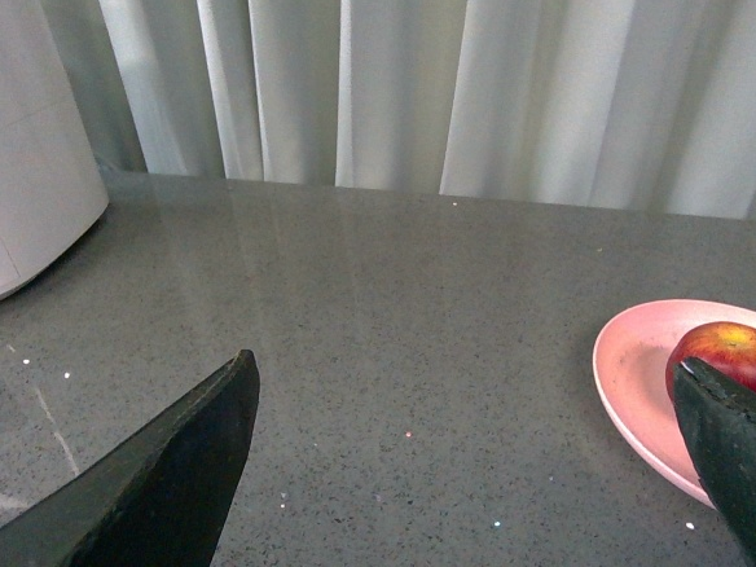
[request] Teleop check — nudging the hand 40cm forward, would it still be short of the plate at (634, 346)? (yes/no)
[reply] No
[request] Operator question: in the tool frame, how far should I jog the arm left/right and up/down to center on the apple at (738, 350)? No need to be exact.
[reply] Right: 22cm; down: 16cm
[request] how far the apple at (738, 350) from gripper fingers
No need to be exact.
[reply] 34cm
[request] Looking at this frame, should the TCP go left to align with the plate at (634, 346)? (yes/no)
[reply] No
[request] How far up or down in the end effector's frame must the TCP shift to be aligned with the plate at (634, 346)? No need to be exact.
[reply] Down: 22cm
